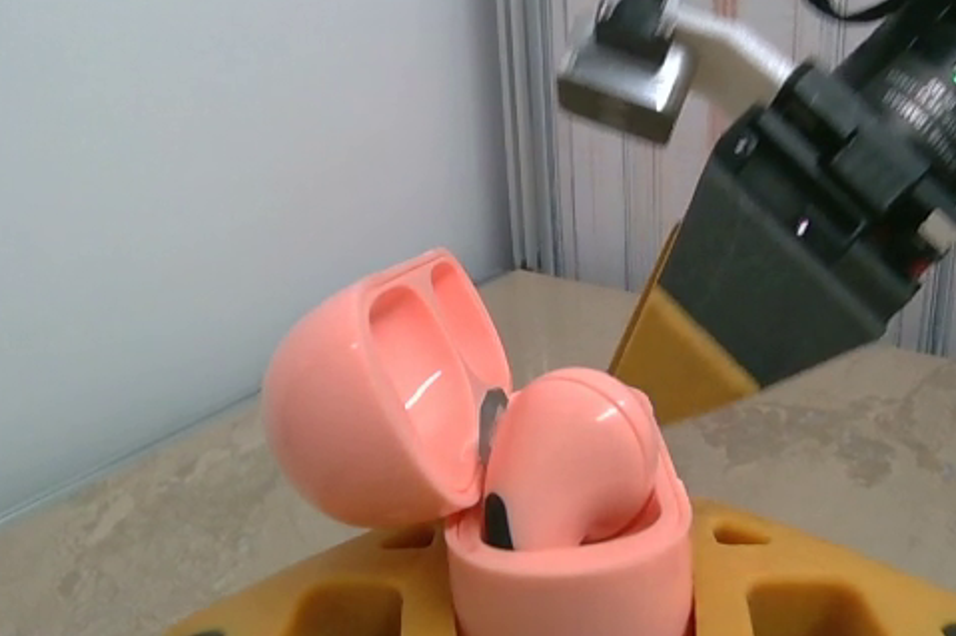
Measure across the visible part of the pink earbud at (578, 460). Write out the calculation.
True size ≈ 1.4 cm
Opposite edges: (490, 456), (656, 464)
Size in pixels = √((656 - 490)² + (464 - 456)²) = 166 px
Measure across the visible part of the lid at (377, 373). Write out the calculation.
True size ≈ 2.0 cm
Opposite edges: (343, 291), (437, 518)
Size in pixels = √((437 - 343)² + (518 - 291)²) = 246 px
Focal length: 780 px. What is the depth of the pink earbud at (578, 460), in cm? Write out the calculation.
Depth = focal length · true size / size in pixels = 780 · 1.4 / 166 = 6.6 cm
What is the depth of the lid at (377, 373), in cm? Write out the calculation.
Depth = focal length · true size / size in pixels = 780 · 2.0 / 246 = 6.3 cm
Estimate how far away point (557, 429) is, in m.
0.07
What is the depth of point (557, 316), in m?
0.81
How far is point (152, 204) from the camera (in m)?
0.66
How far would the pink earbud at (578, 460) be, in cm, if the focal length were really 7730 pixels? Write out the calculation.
Depth = focal length · true size / size in pixels = 7730 · 1.4 / 166 = 65.2 cm
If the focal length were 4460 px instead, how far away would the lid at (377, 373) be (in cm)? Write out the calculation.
Depth = focal length · true size / size in pixels = 4460 · 2.0 / 246 = 36.3 cm
